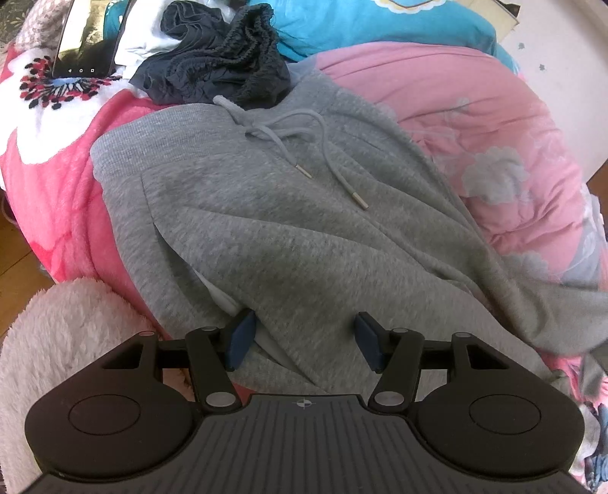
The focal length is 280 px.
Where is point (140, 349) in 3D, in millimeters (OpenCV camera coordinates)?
(-58, 35, 84)

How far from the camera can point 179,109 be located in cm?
16.4

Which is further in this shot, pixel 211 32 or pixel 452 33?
pixel 452 33

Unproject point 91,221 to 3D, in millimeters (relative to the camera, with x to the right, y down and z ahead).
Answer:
(-137, -19, 142)

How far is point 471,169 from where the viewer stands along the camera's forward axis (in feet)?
1.109

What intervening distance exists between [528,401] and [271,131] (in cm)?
24.0

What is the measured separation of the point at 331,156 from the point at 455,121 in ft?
0.655

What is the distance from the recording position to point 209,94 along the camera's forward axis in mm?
252

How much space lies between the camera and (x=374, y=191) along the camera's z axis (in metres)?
0.273

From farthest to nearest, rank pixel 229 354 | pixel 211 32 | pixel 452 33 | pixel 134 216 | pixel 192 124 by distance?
pixel 452 33
pixel 211 32
pixel 192 124
pixel 134 216
pixel 229 354

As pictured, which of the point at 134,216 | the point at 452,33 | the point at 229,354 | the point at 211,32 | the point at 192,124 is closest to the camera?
the point at 229,354

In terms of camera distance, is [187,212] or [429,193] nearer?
[187,212]

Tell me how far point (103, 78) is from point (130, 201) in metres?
0.208

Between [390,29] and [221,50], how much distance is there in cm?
21.3

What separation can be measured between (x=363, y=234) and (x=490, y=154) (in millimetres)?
273

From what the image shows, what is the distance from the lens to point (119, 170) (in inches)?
5.22

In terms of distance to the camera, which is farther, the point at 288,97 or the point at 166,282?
the point at 288,97

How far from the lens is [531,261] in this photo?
1.195 ft

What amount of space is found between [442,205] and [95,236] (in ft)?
1.129

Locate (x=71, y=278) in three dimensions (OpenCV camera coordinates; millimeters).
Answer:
(-160, 19, 144)

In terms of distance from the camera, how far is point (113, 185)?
12.8cm

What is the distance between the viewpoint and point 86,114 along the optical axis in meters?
0.159

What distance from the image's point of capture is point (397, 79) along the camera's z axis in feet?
0.965
